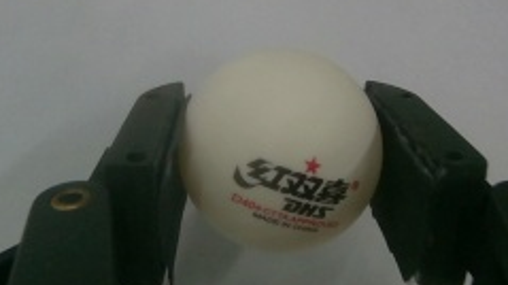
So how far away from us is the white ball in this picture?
0.067 m
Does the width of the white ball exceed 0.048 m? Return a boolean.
False
